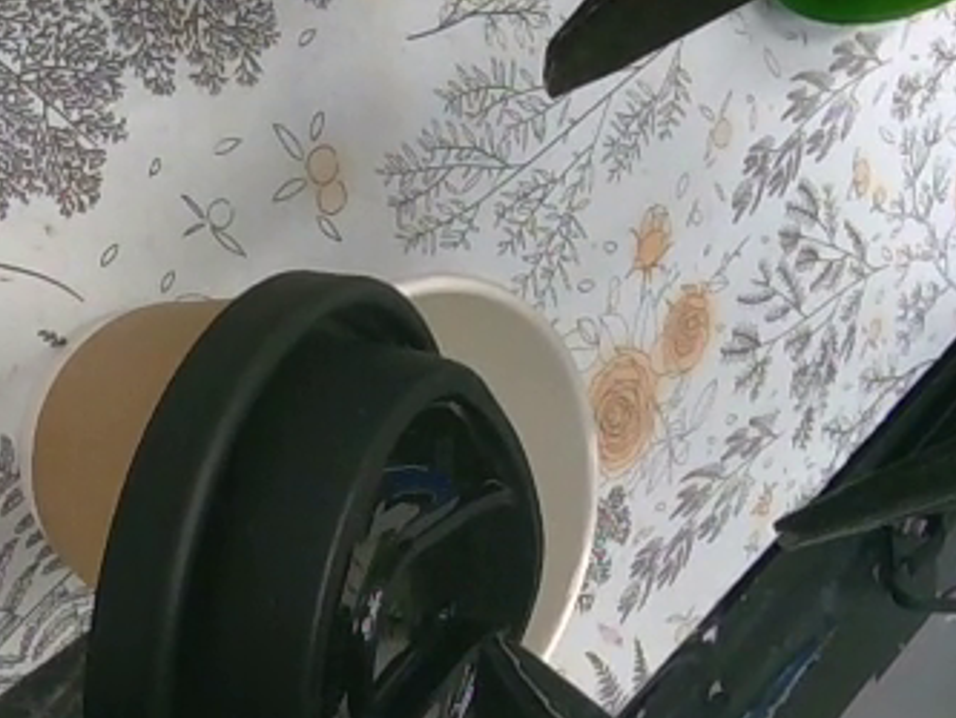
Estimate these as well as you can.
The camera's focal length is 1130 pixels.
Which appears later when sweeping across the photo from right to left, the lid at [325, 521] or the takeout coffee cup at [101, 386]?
The takeout coffee cup.
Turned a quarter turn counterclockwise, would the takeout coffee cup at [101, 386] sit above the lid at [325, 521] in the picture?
No.
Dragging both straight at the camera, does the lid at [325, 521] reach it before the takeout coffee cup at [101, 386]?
Yes.
